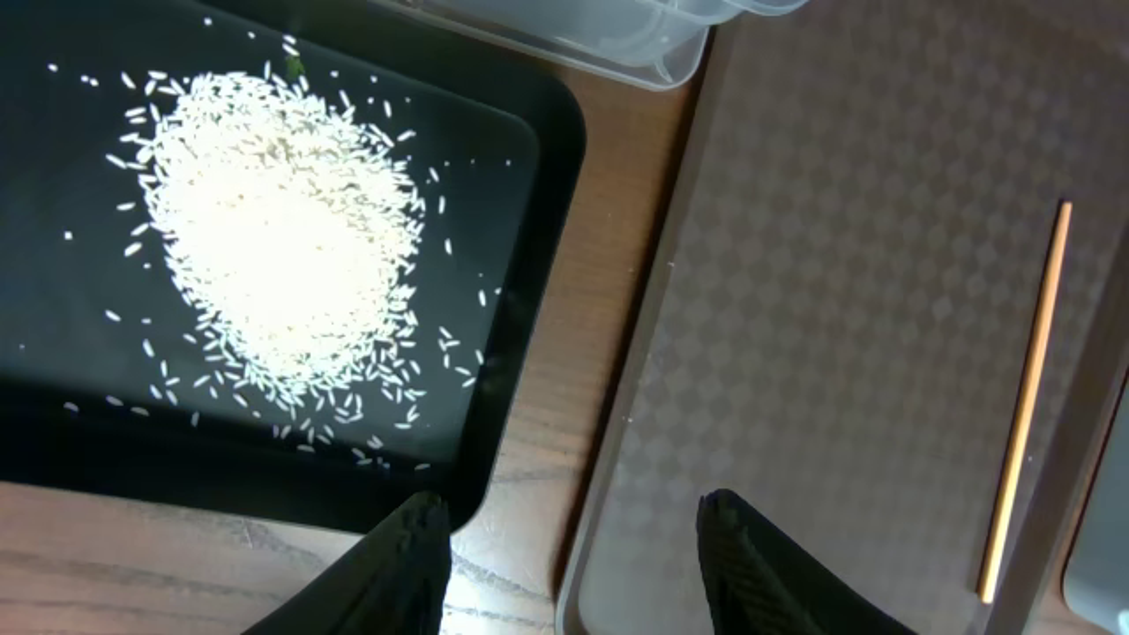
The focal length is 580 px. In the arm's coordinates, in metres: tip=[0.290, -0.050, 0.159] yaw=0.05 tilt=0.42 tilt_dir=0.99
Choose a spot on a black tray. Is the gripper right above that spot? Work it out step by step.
Black tray: pixel (491, 113)
Where the gripper would land: (470, 350)
Offset right in the image ≈ 0.009 m
Offset up in the image ≈ 0.102 m
Image right, in the arm's axes = (cos(yaw), sin(yaw)) = (cos(0.05), sin(0.05)) = (0.999, 0.050)
Image up, in the arm's axes = (-sin(yaw), cos(yaw)) = (-0.050, 0.999)
Move = offset right × image right + offset up × image up = 0.009 × (0.999, 0.050) + 0.102 × (-0.050, 0.999) = (0.004, 0.102) m
New position = tip + move = (0.290, -0.050) + (0.004, 0.102) = (0.294, 0.052) m
Distance to move = √(0.004² + 0.102²) = 0.102 m
Lined up (within 0.02 m)? 0.102 ≥ 0.02, so no
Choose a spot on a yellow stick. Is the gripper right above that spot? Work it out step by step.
Yellow stick: pixel (1045, 311)
Where the gripper would land: (470, 350)
Offset right in the image ≈ 0.329 m
Offset up in the image ≈ 0.013 m
Image right, in the arm's axes = (cos(yaw), sin(yaw)) = (cos(0.05), sin(0.05)) = (0.999, 0.050)
Image up, in the arm's axes = (-sin(yaw), cos(yaw)) = (-0.050, 0.999)
Move = offset right × image right + offset up × image up = 0.329 × (0.999, 0.050) + 0.013 × (-0.050, 0.999) = (0.328, 0.029) m
New position = tip + move = (0.290, -0.050) + (0.328, 0.029) = (0.618, -0.021) m
Distance to move = √(0.328² + 0.029²) = 0.329 m
Lined up (within 0.02 m)? 0.329 ≥ 0.02, so no
